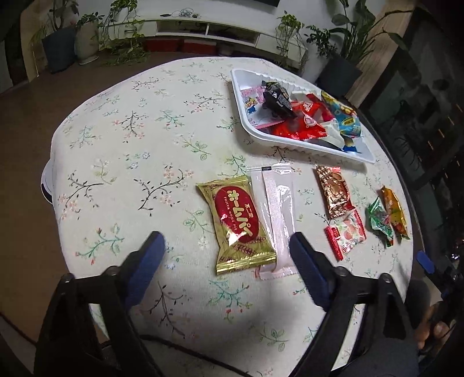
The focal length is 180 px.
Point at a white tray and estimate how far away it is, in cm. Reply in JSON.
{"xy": [244, 79], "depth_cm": 31.3}
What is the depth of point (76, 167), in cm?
16.2
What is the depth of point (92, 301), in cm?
4.7
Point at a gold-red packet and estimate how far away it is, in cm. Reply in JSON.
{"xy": [245, 246], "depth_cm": 15.7}
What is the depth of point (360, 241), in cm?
20.2
